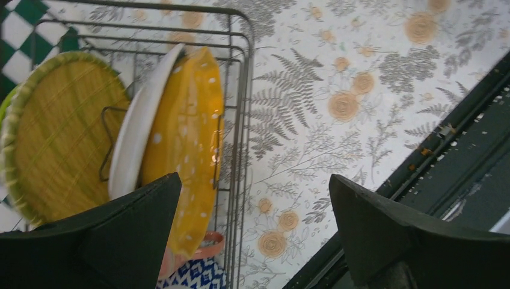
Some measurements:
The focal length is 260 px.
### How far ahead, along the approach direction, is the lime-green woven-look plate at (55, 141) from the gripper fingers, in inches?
3.0

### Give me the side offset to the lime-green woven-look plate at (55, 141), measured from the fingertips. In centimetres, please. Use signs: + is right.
-18.5

